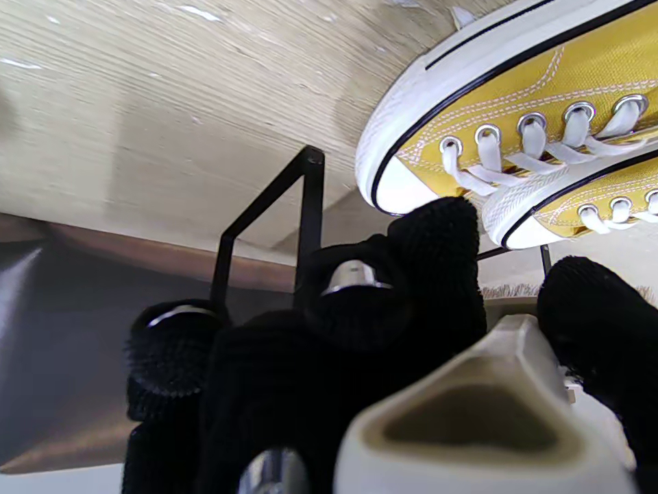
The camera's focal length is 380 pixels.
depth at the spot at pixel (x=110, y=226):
38cm
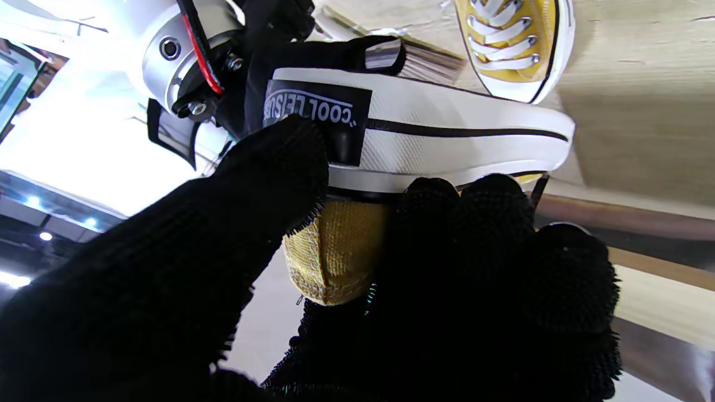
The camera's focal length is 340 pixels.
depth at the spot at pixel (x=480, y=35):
27cm
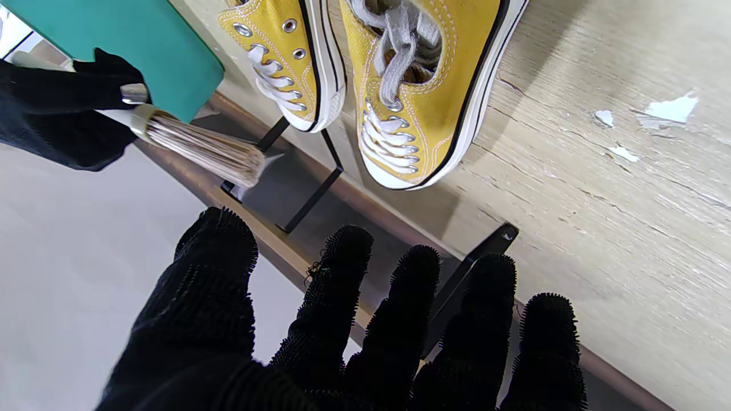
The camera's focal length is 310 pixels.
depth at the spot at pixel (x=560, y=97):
15cm
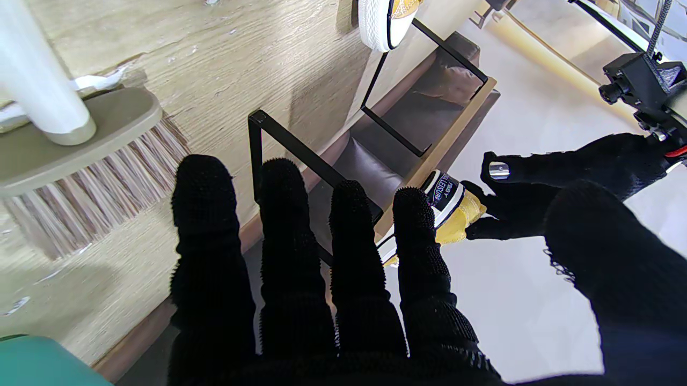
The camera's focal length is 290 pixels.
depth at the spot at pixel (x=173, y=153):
19cm
